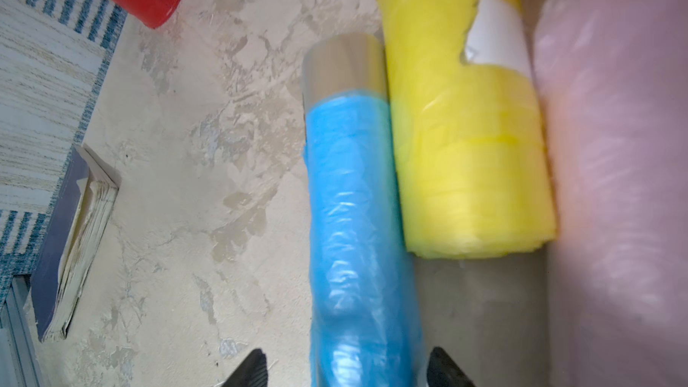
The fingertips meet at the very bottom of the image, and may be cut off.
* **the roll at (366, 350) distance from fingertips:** 1 cm
